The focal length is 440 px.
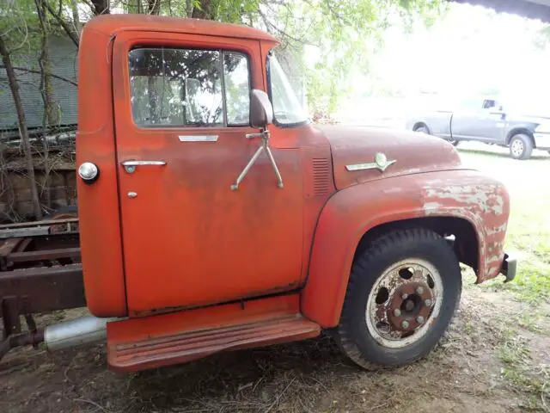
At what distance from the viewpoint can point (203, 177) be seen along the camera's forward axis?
2.39 meters

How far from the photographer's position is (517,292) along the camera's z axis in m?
4.10

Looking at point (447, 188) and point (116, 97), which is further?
point (447, 188)

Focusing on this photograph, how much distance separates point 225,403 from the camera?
8.71 ft

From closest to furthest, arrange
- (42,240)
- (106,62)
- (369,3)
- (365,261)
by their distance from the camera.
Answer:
(106,62) < (365,261) < (42,240) < (369,3)

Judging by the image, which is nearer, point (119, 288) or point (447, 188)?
point (119, 288)

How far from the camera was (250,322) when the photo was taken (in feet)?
8.89

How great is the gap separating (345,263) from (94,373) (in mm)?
1869

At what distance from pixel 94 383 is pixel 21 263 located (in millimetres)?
979

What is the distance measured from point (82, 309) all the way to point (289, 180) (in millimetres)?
2605

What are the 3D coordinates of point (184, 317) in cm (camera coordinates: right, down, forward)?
(-54, 66, 261)

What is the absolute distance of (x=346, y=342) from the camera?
2.79 metres

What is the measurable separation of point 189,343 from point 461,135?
12.4m

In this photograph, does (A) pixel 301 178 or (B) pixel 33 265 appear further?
(B) pixel 33 265

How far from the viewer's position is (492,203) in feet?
9.80

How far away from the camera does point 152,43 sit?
2.34 metres

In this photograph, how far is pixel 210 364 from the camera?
307 cm

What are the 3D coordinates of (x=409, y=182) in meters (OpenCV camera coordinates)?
(0.86, -0.15, 2.81)

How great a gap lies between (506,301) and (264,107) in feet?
10.0

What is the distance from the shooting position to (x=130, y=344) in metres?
2.47

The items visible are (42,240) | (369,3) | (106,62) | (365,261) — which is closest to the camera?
(106,62)

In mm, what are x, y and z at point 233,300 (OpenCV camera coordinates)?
(-254, 574, 2672)

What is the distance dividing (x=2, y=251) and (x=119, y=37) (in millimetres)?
1728
